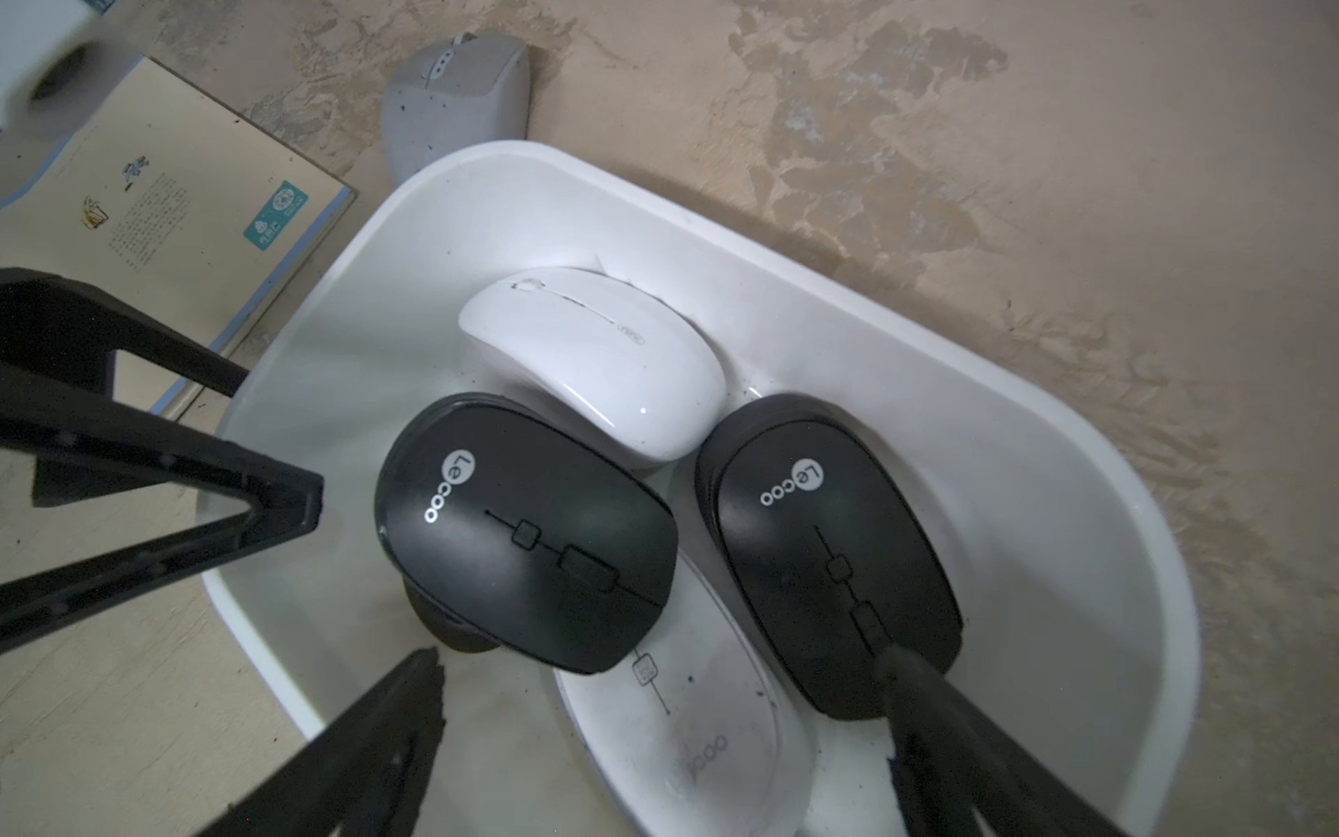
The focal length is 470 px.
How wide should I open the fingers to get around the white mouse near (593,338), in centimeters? approximately 5.0 cm
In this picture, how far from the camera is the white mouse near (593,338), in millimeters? approximately 166 mm
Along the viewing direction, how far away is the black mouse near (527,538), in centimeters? approximately 13.1 cm
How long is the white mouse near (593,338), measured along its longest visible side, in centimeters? approximately 9.9 cm
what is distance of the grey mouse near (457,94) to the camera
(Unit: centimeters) approximately 22.3 cm
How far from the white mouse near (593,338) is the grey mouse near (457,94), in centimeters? approximately 14.8 cm
